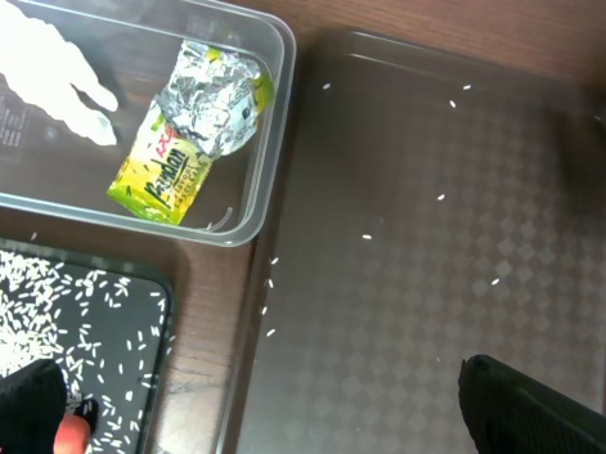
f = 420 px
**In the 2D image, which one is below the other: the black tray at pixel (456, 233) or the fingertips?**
The fingertips

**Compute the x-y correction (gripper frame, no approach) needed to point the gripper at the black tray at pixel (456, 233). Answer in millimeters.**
Right: 149 mm / down: 70 mm

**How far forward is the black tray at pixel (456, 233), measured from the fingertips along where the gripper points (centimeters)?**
21.8 cm

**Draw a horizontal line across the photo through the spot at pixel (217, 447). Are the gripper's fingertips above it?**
Yes

